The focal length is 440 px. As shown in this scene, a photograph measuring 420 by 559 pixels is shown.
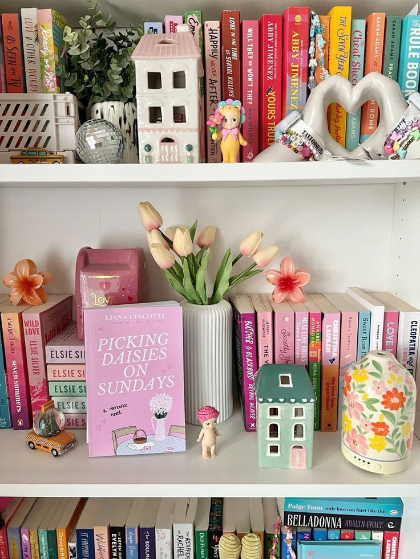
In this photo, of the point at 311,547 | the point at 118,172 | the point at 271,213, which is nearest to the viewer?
the point at 118,172

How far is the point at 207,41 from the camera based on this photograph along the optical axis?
744mm

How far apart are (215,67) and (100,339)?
0.50 metres

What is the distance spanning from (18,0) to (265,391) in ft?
2.58

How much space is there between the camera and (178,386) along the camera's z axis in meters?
0.73

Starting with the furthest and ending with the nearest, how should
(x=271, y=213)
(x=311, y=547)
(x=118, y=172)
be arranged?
(x=271, y=213)
(x=311, y=547)
(x=118, y=172)

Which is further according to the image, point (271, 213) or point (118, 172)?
point (271, 213)

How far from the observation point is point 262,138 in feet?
2.50

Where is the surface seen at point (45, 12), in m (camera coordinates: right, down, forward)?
(-0.27, -0.44, 0.72)

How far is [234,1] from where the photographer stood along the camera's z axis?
0.75m

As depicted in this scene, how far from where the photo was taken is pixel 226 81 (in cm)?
75

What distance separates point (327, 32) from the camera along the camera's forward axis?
735mm

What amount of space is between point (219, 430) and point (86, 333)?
0.30 metres

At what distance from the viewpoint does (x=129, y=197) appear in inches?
35.7

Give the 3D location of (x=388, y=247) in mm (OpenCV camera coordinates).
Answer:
(375, -67, 921)

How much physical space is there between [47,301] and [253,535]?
1.89ft

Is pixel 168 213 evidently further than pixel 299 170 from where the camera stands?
Yes

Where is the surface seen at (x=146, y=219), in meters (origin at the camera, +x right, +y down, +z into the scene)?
(-0.11, -0.11, 0.77)

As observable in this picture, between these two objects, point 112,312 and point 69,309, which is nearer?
point 112,312

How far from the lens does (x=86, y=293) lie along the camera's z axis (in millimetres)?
810

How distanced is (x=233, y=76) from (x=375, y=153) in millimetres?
273

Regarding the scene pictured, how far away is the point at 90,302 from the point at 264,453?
0.40 metres

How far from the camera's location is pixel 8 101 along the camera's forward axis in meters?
0.73
